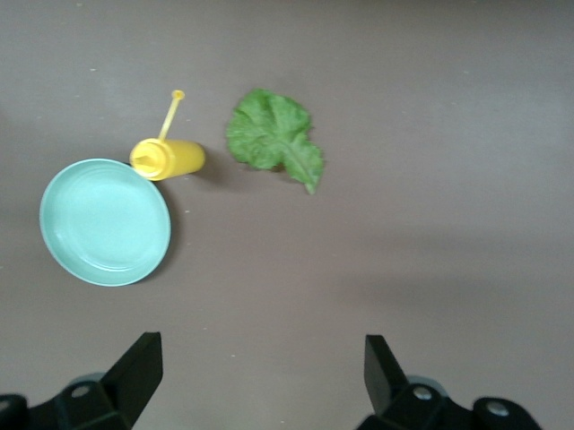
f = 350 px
Prompt: Which way should a wrist camera swing, right or left, to re-center its view from the yellow squeeze bottle seen at (x=170, y=157) to the ruffled green lettuce leaf?
Response: right

Prompt: Looking from the camera, should the label 'the yellow squeeze bottle seen at (x=170, y=157) is on the left of the ruffled green lettuce leaf' be rejected?
Response: no

